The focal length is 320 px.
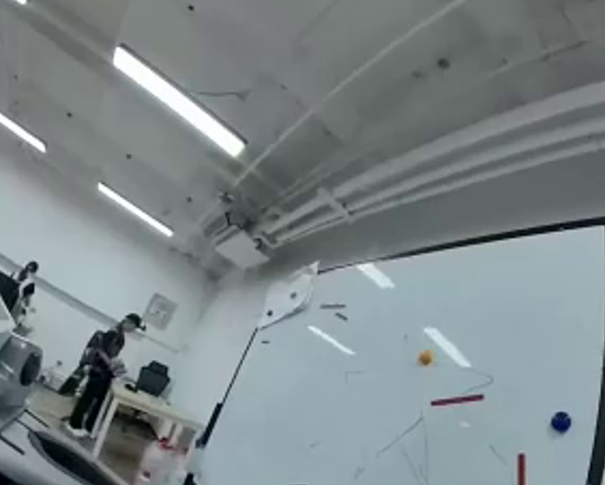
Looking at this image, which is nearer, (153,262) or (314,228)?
(314,228)

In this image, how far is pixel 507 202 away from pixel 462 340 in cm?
174.6

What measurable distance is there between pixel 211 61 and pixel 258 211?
1882mm

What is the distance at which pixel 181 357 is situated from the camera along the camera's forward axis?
5.950 metres

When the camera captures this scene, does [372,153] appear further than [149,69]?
Yes

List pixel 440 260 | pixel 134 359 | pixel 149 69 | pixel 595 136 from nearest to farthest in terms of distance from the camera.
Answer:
pixel 440 260 < pixel 595 136 < pixel 149 69 < pixel 134 359

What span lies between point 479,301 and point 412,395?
23.4 centimetres

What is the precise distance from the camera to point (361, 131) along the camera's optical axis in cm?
317.2

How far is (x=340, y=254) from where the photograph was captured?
126.12 inches

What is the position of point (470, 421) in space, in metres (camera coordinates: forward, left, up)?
(0.424, -0.273, -0.285)

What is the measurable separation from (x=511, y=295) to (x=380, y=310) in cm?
33.7

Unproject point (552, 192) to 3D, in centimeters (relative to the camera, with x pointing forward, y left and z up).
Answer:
(164.1, -146.5, 38.4)

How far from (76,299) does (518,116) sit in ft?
21.732

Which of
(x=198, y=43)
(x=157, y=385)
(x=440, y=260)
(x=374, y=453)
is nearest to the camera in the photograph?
(x=374, y=453)

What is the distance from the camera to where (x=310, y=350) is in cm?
91.3

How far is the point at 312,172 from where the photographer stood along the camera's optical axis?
134.68 inches

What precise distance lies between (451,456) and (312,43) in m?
2.973

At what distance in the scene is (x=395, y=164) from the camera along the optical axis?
6.757 feet

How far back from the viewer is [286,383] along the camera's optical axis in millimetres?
902

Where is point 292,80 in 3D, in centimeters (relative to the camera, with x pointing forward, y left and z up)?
(295.7, 11.4, 146.9)

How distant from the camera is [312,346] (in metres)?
0.925

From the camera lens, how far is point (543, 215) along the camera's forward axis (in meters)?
1.581

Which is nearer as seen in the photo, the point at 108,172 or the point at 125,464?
the point at 125,464
